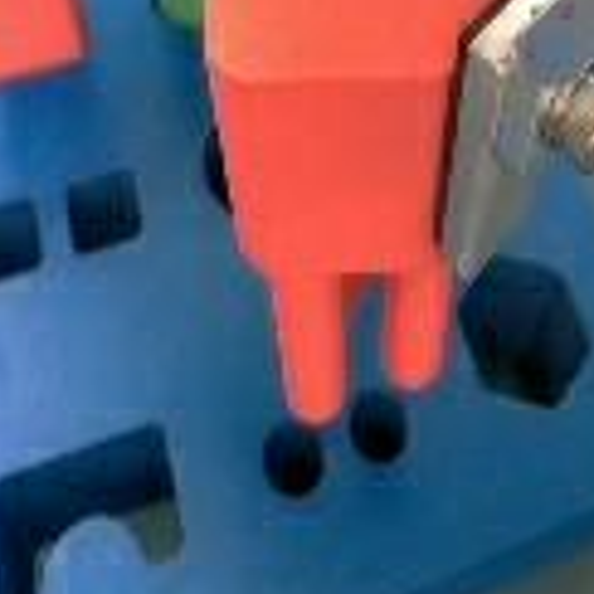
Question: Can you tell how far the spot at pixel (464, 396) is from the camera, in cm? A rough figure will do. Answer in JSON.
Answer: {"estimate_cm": 23}

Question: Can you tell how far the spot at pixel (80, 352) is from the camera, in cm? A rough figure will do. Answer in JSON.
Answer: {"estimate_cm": 24}

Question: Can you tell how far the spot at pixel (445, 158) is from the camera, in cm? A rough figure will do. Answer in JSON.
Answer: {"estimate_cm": 12}

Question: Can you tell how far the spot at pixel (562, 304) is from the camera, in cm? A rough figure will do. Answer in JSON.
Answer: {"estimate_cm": 25}

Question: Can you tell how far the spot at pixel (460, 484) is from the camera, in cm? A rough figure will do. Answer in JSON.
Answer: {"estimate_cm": 22}

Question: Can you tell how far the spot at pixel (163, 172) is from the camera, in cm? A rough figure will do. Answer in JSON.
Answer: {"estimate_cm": 26}

